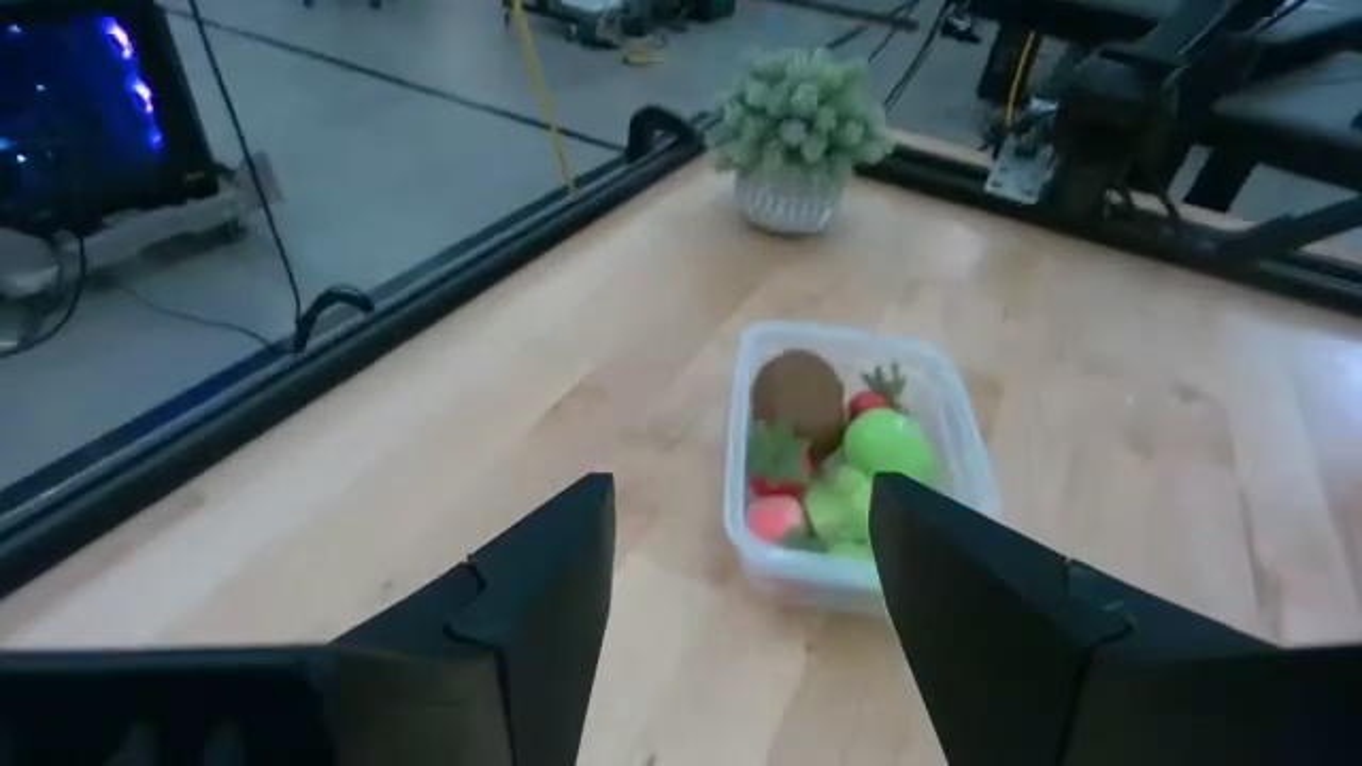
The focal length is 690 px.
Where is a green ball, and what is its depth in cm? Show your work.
Position in the image: (886, 447)
Opposite edges: (846, 436), (932, 451)
Size in the image = √((932 - 846)² + (451 - 436)²) = 87 px
Real size ≈ 4.3 cm
Depth = focal length · real size / size in the image = 690 · 4.3 / 87 = 34.1 cm
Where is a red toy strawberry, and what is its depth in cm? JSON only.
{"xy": [777, 450], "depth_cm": 33.7}
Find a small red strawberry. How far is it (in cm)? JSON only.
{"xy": [867, 401], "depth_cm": 38.5}
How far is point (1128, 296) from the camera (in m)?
0.571
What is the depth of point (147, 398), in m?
1.545
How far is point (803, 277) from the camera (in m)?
0.547
